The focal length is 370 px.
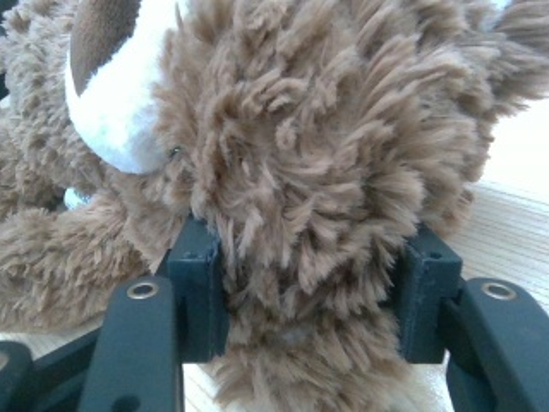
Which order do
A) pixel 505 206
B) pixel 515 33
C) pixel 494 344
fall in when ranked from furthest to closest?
pixel 505 206, pixel 515 33, pixel 494 344

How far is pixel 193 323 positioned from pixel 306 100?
4.8 centimetres

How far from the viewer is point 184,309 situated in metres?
0.07

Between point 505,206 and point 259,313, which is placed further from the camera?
point 505,206

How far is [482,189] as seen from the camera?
15.3 cm

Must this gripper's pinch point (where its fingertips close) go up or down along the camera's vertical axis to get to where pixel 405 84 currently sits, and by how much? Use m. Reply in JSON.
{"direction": "up", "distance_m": 0.029}

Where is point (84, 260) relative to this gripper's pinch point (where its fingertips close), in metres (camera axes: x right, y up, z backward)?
(-0.085, -0.016, -0.040)

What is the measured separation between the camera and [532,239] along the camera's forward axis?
13.3 centimetres

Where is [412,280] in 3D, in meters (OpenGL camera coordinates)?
(0.027, -0.014, -0.073)

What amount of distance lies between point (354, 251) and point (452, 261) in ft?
0.06

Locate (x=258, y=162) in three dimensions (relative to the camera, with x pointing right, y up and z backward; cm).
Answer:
(-0.3, 0.9, -7.4)

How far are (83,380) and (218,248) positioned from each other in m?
0.03

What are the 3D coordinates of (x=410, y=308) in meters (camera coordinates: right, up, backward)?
(0.027, -0.020, -0.074)

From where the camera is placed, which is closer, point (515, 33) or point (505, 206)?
point (515, 33)

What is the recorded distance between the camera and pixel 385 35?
0.07m

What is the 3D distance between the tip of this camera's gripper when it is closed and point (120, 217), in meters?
0.09

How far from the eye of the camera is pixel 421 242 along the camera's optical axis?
0.249ft

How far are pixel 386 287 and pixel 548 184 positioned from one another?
0.11m

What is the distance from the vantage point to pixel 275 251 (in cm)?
7.4

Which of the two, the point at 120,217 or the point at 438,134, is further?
the point at 120,217

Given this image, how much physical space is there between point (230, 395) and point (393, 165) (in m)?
0.07

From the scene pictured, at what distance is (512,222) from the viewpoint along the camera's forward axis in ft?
0.46

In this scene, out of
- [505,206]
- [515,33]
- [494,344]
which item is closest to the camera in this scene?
[494,344]

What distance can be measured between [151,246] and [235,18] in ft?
0.20

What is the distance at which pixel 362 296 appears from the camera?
7.7 cm

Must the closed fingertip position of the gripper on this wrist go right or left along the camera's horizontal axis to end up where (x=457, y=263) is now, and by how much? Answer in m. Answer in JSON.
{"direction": "right", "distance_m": 0.028}

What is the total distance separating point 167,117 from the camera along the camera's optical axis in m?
0.08
